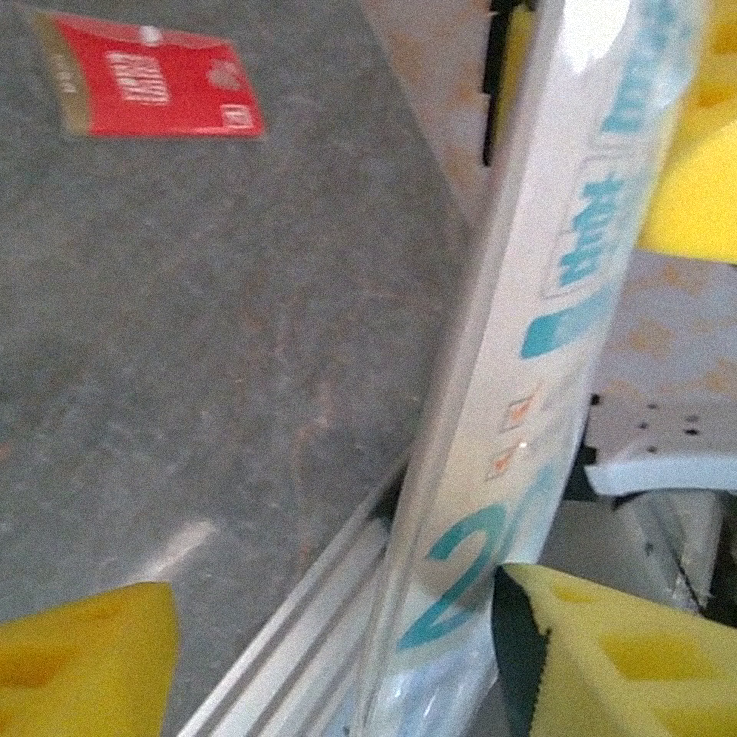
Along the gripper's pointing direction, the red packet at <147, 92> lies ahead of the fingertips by 38 cm.
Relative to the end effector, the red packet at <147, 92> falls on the left.
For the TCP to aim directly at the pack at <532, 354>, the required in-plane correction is 2 cm to the right and 4 cm up.
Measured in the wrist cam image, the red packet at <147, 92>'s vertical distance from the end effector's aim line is 6 cm up.
